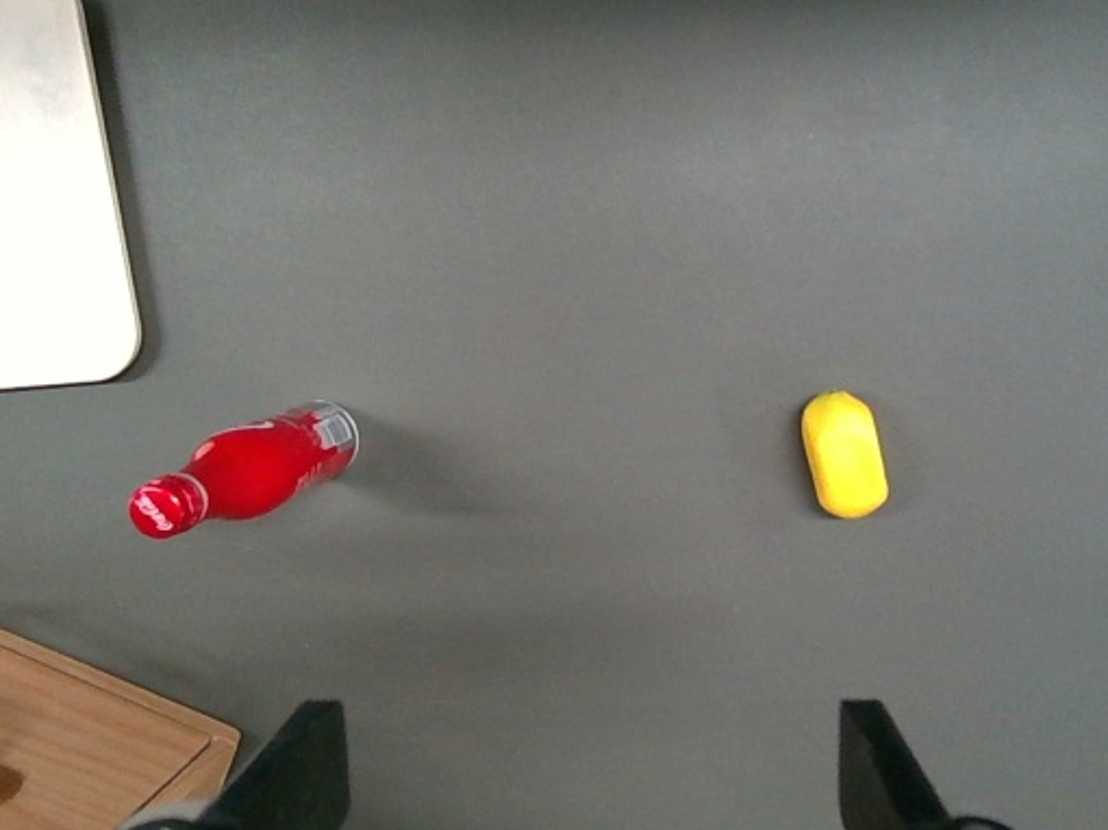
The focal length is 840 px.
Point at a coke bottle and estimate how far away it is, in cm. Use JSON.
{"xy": [248, 472], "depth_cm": 44.0}
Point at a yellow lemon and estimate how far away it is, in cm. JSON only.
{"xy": [844, 453], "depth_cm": 51.1}
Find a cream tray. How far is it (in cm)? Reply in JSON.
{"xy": [18, 168], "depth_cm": 54.1}
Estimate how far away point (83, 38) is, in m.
0.52
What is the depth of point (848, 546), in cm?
56.7
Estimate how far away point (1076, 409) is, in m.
0.55
